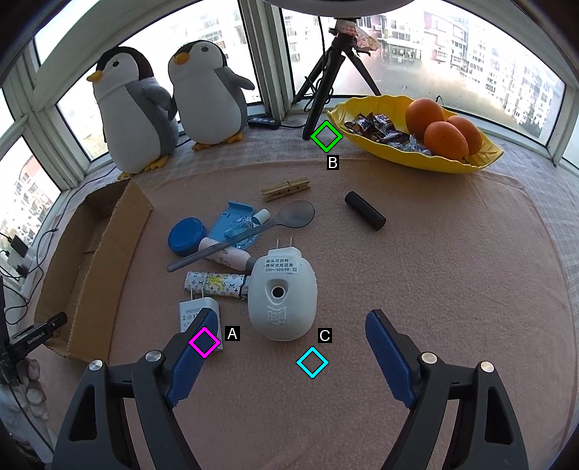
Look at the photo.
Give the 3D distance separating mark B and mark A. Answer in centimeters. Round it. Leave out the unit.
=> 35
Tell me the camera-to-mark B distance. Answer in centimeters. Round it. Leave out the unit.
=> 34
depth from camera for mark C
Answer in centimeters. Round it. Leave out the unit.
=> 17
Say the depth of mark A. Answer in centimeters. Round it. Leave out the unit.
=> 9
